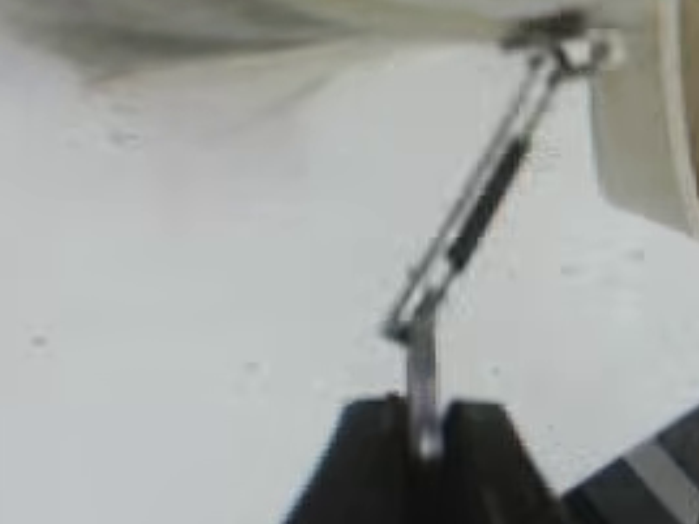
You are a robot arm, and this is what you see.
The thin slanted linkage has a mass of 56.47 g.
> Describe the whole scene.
The photo is blurry and looks onto a pale, lightly speckled surface. A thin, slanted linkage with a dark middle section runs from the top right down toward black jaws at the bottom. Pale, beige shapes fill the top and right edges, and a dark striped shape sits in the lower right corner.
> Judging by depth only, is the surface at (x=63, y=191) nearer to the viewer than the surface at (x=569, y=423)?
yes
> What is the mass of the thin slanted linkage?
The thin slanted linkage has a mass of 56.47 g.
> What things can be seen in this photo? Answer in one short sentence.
A thin metal-looking linkage, a black gripper, a pale surface, a beige object and a dark striped object are in view.
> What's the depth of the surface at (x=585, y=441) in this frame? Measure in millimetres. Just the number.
277
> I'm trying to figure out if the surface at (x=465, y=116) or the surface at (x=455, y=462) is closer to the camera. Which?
surface at (x=455, y=462)
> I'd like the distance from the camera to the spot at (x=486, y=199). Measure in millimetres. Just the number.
264
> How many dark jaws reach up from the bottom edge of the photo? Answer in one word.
Two
